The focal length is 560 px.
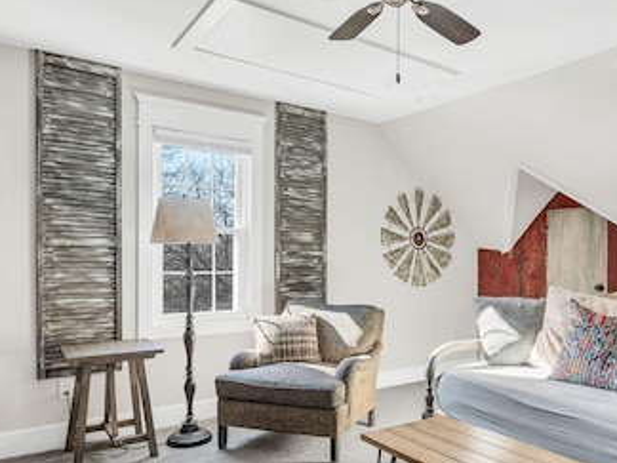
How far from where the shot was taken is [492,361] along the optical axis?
325cm

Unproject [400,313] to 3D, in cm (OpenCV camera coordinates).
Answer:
(87, 76, 511)

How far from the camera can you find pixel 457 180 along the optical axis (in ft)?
16.1

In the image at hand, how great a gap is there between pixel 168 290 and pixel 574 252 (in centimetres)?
323

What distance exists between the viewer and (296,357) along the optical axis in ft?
12.4

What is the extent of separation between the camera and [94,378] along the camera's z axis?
3900 millimetres

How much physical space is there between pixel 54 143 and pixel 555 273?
389 cm

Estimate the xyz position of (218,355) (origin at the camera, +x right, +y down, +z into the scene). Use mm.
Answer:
(-633, 912, 4252)

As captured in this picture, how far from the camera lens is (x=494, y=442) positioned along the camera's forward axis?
7.19ft

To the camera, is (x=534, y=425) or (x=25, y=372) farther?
(x=25, y=372)

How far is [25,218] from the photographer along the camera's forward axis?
369 cm

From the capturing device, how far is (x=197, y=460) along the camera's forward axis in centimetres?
336

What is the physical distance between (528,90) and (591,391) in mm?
1958

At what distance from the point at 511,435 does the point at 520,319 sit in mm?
820

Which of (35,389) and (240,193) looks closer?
(35,389)

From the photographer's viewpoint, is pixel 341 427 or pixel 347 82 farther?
pixel 347 82

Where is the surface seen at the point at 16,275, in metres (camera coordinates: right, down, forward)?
(-1.70, 0.27, 3.65)

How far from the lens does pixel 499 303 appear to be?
11.3 ft

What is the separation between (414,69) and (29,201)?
2484 mm

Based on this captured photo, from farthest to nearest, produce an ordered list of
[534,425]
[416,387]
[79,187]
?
[416,387] > [79,187] > [534,425]

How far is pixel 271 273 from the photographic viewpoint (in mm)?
4452

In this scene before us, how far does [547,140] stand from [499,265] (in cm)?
181

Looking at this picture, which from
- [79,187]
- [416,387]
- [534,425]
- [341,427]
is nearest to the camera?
[534,425]
